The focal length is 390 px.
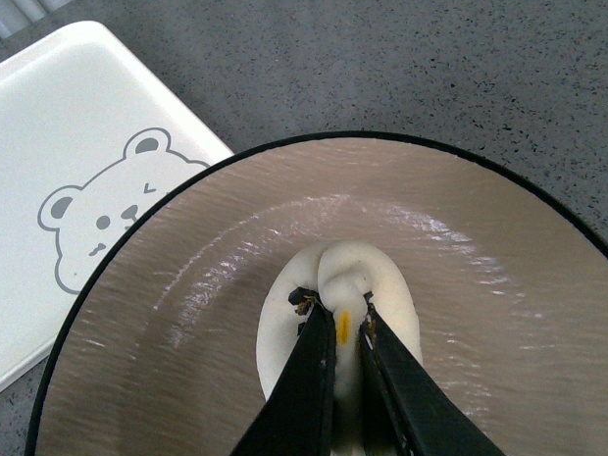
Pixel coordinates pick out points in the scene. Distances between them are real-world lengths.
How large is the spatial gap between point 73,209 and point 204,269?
0.143 metres

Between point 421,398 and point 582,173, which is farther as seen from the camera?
point 582,173

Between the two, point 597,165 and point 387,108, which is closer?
point 597,165

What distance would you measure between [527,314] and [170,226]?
5.96 inches

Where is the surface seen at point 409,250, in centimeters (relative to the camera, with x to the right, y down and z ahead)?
(4.6, 1.0, 17.1)

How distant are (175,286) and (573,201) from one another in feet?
0.656

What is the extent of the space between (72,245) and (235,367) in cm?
15.3

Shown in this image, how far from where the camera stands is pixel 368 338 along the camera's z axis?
0.261 ft

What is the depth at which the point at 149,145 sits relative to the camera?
0.279 meters

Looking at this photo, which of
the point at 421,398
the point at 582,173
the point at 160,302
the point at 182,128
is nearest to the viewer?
the point at 421,398

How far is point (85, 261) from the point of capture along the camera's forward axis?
0.784ft

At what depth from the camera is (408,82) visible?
10.28 inches

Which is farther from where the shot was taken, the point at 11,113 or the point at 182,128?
the point at 11,113

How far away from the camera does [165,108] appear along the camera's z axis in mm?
288

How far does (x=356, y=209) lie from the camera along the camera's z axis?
0.588 feet

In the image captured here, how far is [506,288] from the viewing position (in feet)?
0.497

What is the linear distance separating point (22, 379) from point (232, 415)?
0.135 m

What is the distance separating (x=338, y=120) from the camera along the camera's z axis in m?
0.256

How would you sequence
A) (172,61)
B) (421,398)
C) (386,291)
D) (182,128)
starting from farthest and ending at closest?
(172,61), (182,128), (386,291), (421,398)

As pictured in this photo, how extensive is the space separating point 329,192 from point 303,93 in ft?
0.399

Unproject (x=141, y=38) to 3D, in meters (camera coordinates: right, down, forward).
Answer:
(-0.144, -0.168, 0.347)

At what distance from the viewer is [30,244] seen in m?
0.255

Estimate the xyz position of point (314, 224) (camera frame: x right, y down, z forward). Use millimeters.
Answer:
(5, -2, 183)
